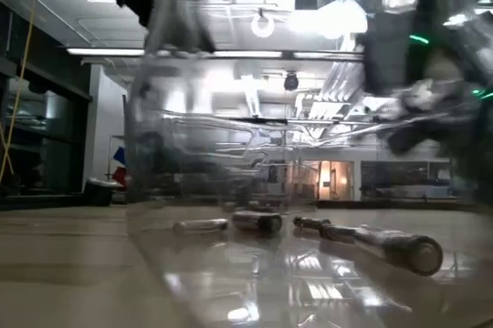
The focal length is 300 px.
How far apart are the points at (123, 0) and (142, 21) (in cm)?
3.6
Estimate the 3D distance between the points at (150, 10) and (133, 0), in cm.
2.8
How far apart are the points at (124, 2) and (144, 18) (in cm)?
3.4
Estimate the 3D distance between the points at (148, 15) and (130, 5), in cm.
2.9
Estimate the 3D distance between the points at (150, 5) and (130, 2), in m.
0.030
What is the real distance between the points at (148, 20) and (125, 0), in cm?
3.9
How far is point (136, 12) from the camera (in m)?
0.447
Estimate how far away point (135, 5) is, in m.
0.437
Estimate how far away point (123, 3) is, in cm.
44.7
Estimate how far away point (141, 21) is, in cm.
45.9
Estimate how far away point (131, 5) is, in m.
0.442
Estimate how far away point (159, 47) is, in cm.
54.0
